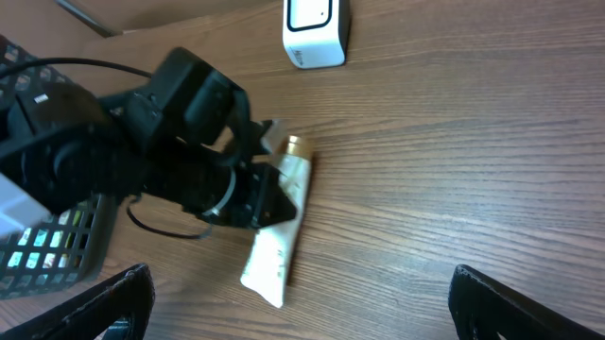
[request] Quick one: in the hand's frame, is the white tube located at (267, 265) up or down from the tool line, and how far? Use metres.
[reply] Down: 0.198 metres.
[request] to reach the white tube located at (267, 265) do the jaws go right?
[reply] No.
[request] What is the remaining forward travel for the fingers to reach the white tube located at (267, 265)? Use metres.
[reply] 0.225 metres.
